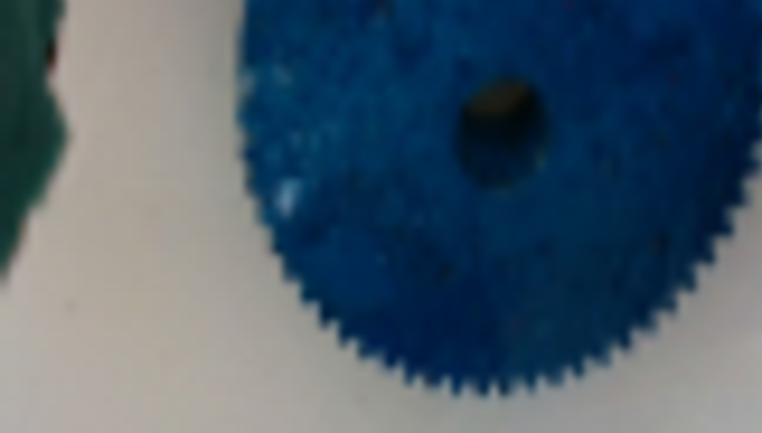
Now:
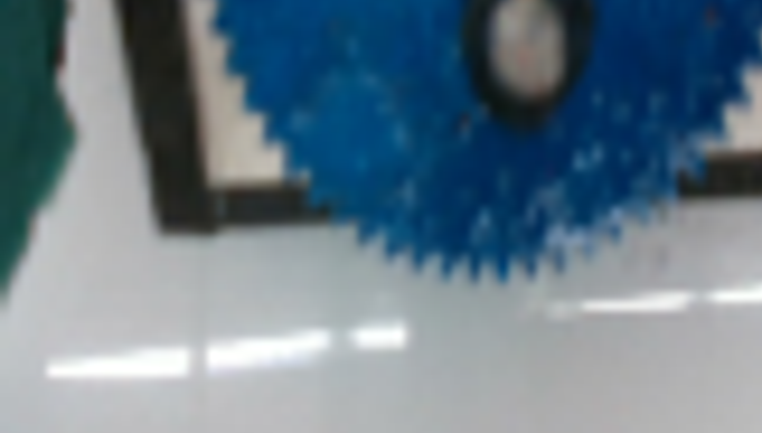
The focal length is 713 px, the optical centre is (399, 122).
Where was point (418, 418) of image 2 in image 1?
out of view
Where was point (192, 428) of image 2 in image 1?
out of view
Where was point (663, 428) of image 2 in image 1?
out of view
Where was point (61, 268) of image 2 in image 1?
out of view
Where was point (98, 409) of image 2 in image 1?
out of view
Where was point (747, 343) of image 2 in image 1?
out of view
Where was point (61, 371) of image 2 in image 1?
out of view
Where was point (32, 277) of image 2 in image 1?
out of view
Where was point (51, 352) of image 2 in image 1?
out of view
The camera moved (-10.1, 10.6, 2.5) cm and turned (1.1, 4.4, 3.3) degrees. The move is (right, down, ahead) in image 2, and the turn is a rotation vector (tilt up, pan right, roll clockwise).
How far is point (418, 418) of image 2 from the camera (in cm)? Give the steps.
Match in image 1: out of view, so can't triangulate
Depth by eye ≈ 29.2 cm
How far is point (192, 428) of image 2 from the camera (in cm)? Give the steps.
Match in image 1: out of view, so can't triangulate
Depth by eye ≈ 29.7 cm
